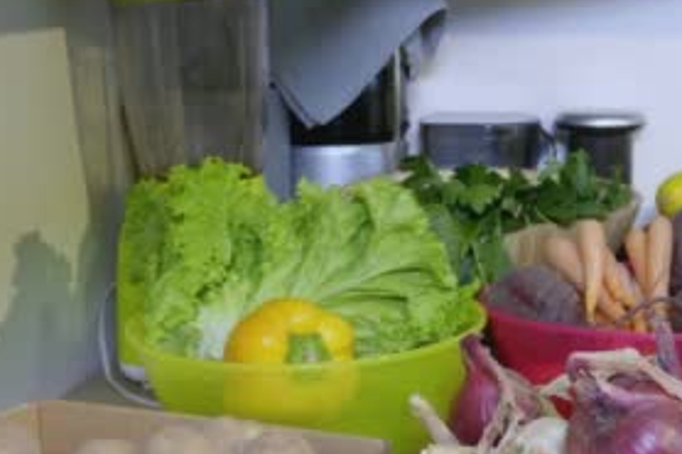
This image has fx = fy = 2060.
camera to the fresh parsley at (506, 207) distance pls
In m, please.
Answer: about 1.982 metres
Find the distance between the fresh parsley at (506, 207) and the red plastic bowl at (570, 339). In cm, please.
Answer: about 33.2 centimetres
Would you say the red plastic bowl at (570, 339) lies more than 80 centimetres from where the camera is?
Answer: yes
